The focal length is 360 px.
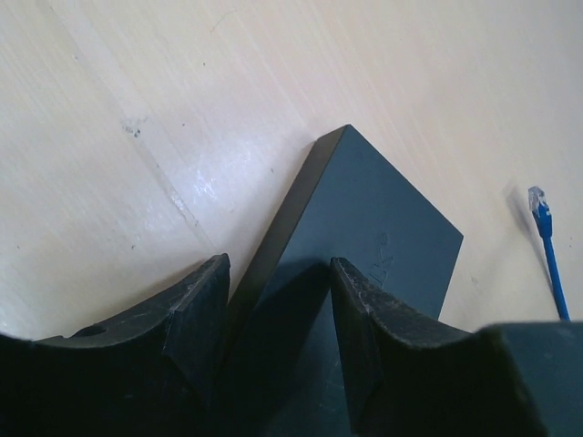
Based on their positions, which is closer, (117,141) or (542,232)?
(117,141)

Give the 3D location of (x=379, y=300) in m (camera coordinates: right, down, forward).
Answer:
(0.022, 0.020, 0.093)

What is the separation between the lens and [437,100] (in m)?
0.239

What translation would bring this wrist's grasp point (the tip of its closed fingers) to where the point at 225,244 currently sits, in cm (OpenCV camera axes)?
(-2.3, -0.7, 0.2)

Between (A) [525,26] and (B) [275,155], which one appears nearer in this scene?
(B) [275,155]

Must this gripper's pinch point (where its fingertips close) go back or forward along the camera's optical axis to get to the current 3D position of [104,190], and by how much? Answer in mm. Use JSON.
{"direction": "back", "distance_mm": 21}

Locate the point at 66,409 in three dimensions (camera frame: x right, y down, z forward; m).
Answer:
(-0.031, 0.026, 0.048)

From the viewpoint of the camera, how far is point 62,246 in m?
0.121

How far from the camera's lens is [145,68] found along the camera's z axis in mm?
140

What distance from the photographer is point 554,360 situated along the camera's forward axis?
32 mm

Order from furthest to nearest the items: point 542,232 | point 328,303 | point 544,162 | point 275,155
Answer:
1. point 544,162
2. point 542,232
3. point 275,155
4. point 328,303

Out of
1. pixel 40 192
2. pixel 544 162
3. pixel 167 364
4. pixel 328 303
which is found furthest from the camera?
pixel 544 162

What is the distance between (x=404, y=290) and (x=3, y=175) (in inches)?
6.37

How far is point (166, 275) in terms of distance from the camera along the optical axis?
0.138m

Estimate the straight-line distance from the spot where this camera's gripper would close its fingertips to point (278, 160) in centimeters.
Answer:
5.0

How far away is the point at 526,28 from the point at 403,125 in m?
0.208

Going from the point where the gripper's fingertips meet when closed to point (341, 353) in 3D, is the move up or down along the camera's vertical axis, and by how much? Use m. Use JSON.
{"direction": "down", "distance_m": 0.027}

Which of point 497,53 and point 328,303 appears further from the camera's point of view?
point 497,53

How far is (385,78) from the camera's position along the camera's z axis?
0.700 ft

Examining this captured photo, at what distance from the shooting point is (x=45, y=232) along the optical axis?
11.8 cm

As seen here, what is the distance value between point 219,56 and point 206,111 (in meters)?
0.027

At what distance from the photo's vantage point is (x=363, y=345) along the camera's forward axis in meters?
0.079

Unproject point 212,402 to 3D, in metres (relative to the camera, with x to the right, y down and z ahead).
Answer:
(-0.027, 0.060, 0.118)

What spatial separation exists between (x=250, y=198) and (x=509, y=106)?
0.821ft

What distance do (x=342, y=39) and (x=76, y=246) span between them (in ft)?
0.551

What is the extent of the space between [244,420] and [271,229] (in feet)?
0.246

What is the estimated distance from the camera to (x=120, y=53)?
0.136 metres
